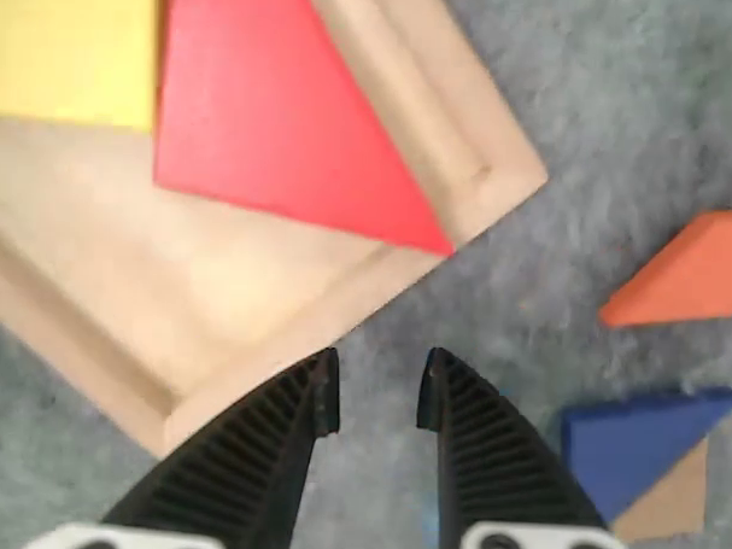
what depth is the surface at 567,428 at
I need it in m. Roughly 0.150 meters from the viewpoint.
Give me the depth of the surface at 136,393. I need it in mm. 140 millimeters, roughly.
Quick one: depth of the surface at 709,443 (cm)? Estimated at 16.0 centimeters.
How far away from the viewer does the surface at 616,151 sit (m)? Its depth is about 0.131 meters.
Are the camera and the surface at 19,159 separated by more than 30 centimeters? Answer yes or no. No
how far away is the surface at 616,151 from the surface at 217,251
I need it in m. I'd say 0.099 meters.
